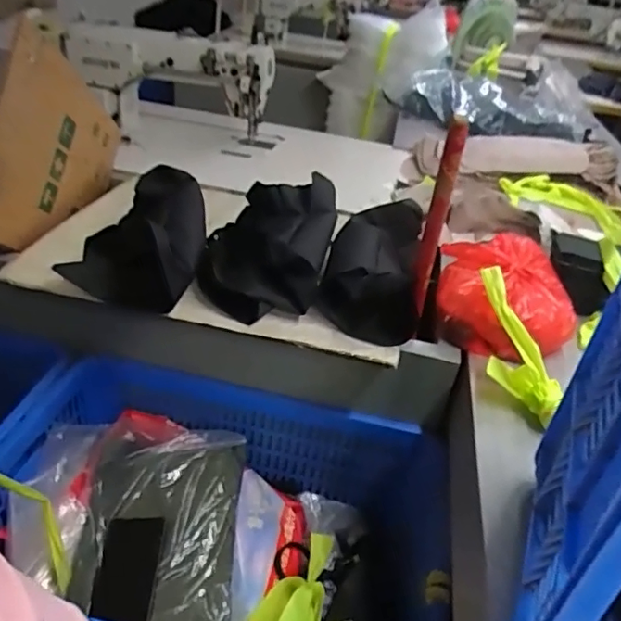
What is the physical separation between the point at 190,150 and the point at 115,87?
0.837ft

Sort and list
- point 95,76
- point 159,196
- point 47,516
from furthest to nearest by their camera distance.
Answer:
point 95,76 > point 159,196 > point 47,516

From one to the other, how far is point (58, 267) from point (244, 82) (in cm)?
73.8

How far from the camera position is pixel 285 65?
2448 mm

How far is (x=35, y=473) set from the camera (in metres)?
0.81

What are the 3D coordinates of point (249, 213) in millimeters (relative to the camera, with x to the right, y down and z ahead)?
(-103, -165, 956)

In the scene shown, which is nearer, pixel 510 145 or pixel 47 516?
pixel 47 516

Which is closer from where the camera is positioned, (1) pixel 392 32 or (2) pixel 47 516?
(2) pixel 47 516

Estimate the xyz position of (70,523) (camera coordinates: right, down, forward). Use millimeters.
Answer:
(-349, 310, 818)

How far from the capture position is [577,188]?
126.3 centimetres

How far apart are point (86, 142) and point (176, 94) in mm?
624

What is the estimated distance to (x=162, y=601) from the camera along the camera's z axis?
73.5 centimetres

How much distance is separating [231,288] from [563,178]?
2.887 feet

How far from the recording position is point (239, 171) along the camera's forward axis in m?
1.40

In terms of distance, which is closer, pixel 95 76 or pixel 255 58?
pixel 255 58

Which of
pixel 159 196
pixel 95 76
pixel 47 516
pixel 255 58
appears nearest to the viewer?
pixel 47 516

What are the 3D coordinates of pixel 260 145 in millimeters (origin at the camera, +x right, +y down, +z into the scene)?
(-130, -434, 1476)

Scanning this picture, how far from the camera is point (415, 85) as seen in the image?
1806 mm

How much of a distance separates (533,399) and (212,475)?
0.47 m

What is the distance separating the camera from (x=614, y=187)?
1317mm

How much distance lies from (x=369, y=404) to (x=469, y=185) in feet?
2.01

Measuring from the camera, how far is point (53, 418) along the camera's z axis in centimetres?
85.4

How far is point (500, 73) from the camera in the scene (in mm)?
2061
